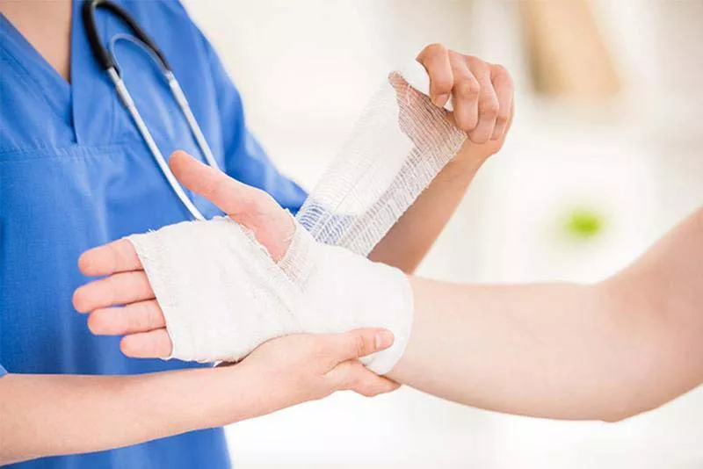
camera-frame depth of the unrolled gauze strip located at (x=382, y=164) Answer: 75.0 cm
